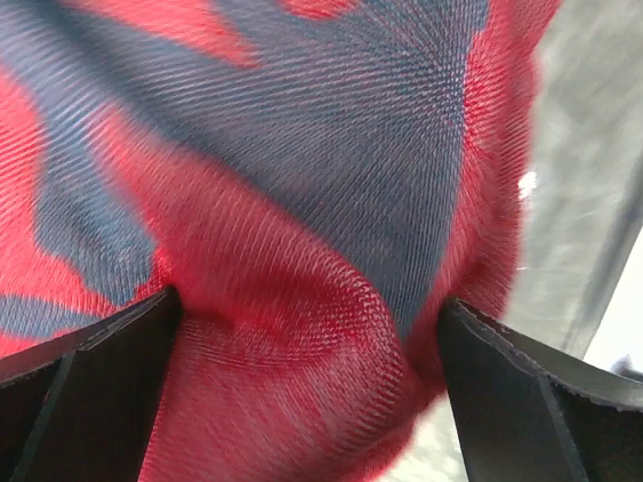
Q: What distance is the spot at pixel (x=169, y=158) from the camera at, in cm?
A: Depth: 14.1 cm.
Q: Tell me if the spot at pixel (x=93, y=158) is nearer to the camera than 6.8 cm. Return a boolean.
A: false
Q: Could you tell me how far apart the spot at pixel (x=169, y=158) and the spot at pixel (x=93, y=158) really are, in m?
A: Somewhere around 0.025 m.
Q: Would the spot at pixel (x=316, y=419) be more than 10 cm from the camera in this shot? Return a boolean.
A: true
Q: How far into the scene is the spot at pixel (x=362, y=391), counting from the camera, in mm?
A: The camera is 136 mm from the spot at pixel (x=362, y=391).
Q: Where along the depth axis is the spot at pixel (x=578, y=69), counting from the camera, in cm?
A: Estimated at 16.8 cm.
